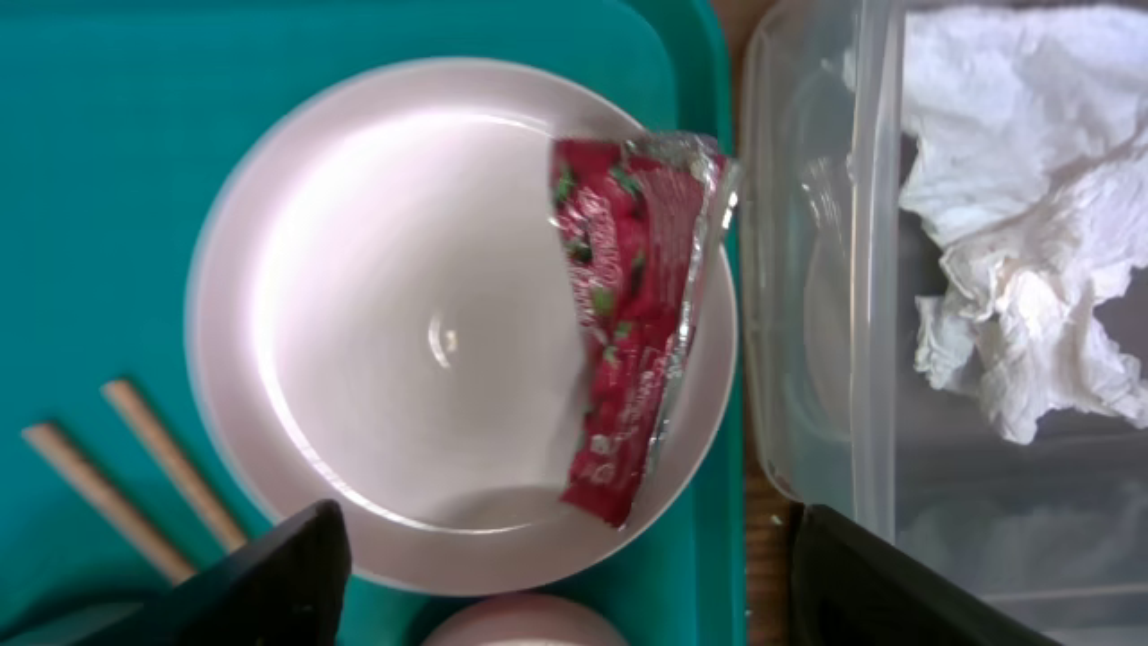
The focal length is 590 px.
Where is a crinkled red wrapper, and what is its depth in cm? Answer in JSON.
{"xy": [643, 191], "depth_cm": 18.4}
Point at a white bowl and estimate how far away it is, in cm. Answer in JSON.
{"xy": [384, 343], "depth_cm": 21.7}
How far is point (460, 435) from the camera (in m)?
0.22
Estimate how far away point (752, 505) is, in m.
0.23
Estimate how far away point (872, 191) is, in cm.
12.1
